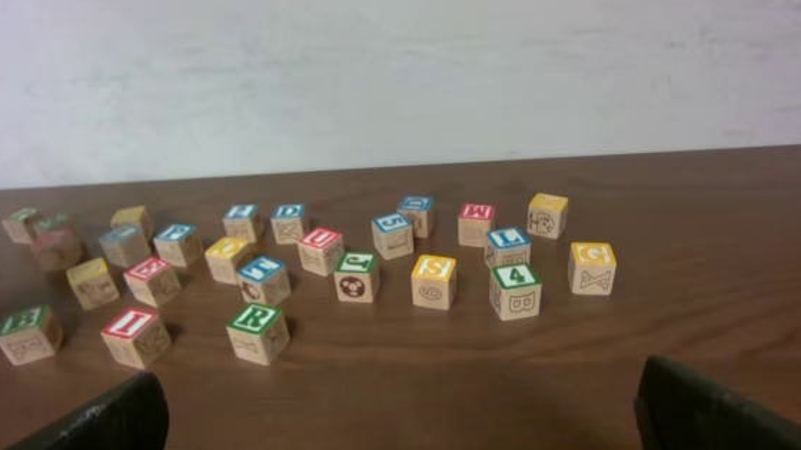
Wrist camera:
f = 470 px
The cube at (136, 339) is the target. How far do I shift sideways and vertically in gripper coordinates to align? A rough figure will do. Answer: 18 centimeters left, 13 centimeters down
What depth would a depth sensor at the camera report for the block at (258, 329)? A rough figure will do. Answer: About 32 centimeters
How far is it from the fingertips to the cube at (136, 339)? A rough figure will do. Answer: About 30 centimeters
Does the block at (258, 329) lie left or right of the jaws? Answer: Left
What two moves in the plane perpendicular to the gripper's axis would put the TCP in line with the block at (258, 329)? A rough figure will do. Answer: 9 centimeters left, 12 centimeters down
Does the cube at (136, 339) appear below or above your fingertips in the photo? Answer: Above
